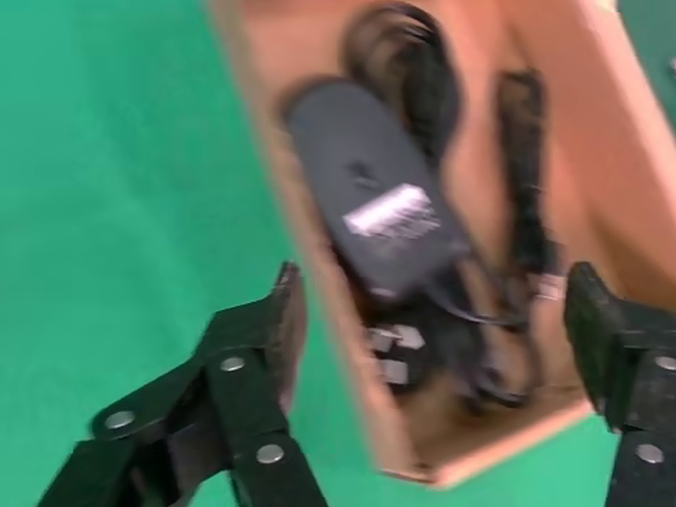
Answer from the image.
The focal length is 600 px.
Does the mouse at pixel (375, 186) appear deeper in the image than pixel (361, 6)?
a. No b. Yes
a
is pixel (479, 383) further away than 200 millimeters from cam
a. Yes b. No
a
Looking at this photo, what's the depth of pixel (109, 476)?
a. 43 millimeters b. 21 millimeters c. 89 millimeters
c
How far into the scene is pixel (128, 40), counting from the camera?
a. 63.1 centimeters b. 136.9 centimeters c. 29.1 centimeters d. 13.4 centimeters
c
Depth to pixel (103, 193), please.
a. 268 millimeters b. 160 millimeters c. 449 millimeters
a
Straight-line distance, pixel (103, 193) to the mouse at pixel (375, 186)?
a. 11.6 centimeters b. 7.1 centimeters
a
